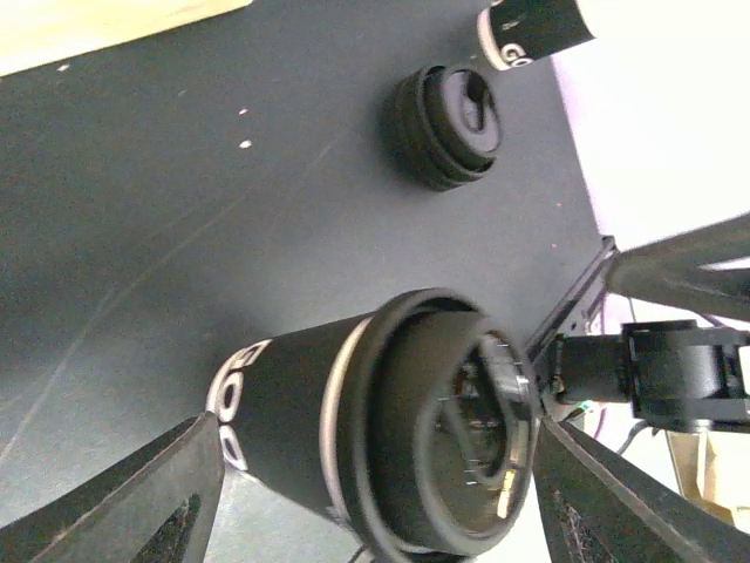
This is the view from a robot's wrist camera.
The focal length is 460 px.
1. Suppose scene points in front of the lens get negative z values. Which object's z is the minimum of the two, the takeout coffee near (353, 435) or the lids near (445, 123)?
the lids
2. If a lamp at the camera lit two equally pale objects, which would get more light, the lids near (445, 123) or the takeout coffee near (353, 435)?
the takeout coffee
